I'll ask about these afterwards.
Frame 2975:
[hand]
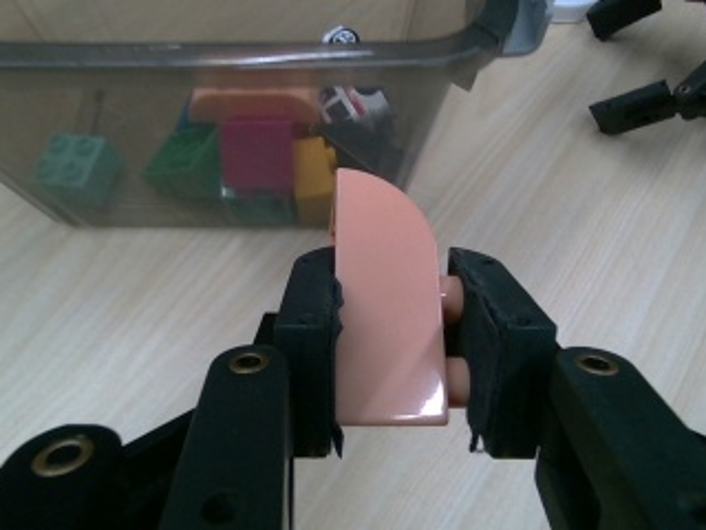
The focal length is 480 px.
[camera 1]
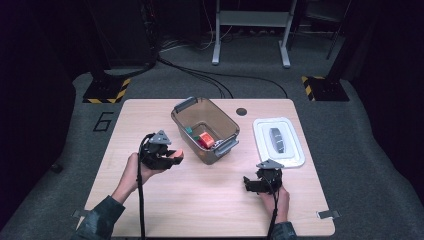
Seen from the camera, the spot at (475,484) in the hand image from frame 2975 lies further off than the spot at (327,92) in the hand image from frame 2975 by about 5.1 centimeters.
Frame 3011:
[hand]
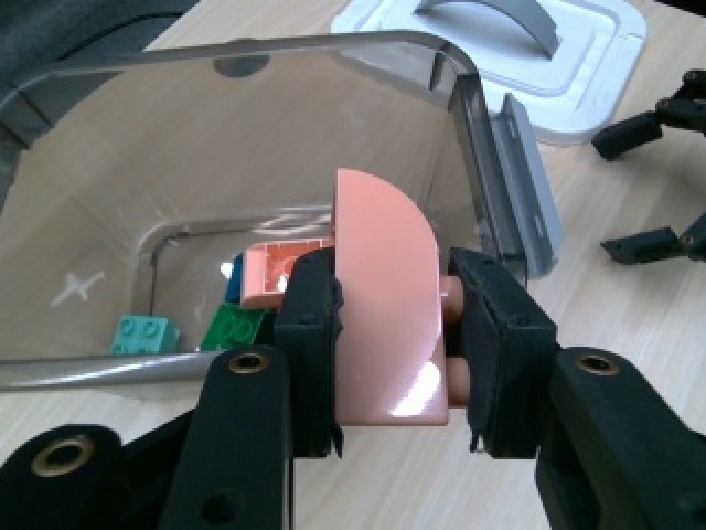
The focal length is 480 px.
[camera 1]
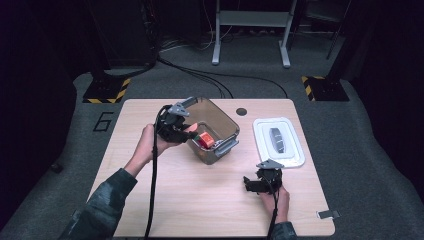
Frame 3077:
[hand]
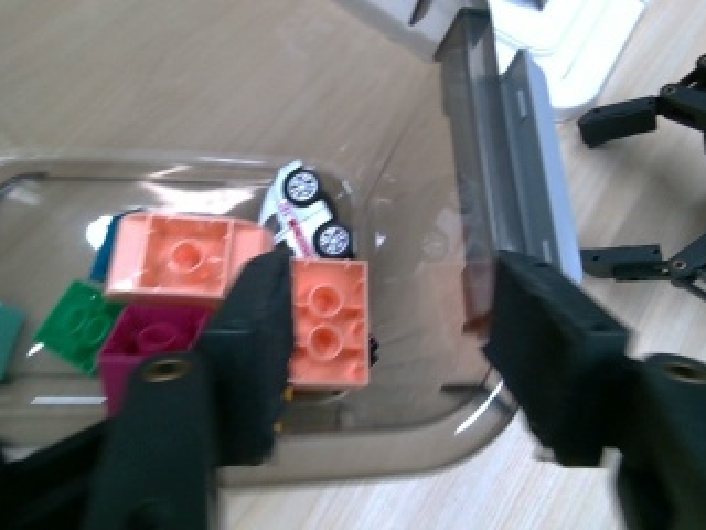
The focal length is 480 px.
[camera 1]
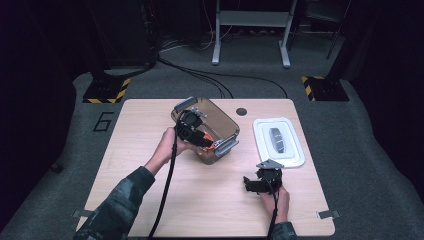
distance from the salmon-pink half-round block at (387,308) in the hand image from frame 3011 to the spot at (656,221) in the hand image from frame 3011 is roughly 31.1 centimeters
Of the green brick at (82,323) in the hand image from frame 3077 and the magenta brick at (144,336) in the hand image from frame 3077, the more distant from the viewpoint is the green brick.
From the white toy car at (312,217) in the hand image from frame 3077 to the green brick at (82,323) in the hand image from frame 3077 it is 10.8 centimeters.
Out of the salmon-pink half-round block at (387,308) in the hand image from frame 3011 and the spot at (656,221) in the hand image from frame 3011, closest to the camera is the salmon-pink half-round block at (387,308) in the hand image from frame 3011.
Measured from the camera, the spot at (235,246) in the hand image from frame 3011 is 33.4 centimeters away.
